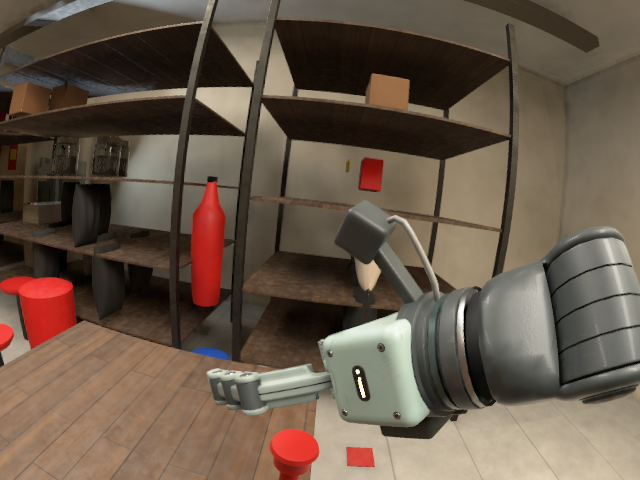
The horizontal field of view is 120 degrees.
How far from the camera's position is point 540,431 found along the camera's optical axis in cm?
143.6

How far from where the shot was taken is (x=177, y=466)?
0.459 metres

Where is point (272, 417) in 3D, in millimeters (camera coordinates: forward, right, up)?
(685, -121, -453)

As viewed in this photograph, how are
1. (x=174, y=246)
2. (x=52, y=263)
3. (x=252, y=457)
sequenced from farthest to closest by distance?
1. (x=52, y=263)
2. (x=174, y=246)
3. (x=252, y=457)

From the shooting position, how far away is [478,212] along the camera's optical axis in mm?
3247

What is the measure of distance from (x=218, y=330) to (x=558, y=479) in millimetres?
2959

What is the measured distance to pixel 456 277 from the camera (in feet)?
11.028

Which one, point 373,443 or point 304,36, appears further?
point 304,36

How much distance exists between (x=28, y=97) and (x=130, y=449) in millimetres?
3184

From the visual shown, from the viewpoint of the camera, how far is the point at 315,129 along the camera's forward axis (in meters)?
2.153

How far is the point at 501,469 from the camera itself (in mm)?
1178

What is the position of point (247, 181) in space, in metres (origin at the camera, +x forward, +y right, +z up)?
(1.515, -0.371, 0.299)

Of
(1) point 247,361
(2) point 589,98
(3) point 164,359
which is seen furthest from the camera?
(2) point 589,98

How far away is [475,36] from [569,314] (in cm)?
383.9

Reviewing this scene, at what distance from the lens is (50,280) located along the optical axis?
1602 mm

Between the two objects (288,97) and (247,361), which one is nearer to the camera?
(288,97)

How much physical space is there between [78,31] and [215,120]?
3326 millimetres

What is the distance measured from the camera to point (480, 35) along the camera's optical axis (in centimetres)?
257.5

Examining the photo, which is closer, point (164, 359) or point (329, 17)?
point (164, 359)

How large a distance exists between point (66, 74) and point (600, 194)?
18.834 feet

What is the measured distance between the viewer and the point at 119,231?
8.184ft

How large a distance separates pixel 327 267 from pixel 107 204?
6.476 feet

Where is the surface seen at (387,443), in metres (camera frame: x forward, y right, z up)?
(1.488, 0.395, -1.192)
